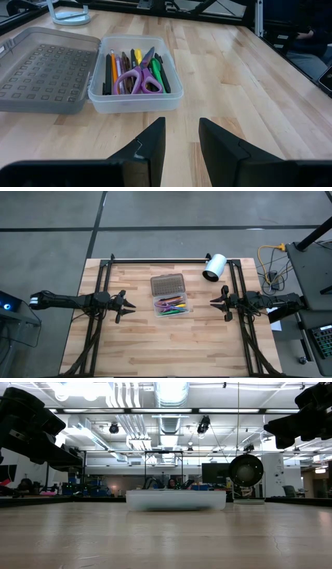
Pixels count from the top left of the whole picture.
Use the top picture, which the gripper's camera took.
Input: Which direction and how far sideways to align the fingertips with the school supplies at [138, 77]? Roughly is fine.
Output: The arm's lateral step to align the jaws with the school supplies at [138, 77] is 6 centimeters left.
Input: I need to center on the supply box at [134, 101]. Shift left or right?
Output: From the hand's current position, the supply box at [134, 101] is to the left.
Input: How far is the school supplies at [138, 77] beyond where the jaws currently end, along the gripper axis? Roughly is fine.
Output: Counting only the direction the gripper points, the school supplies at [138, 77] is ahead of the jaw tips by 18 centimeters.
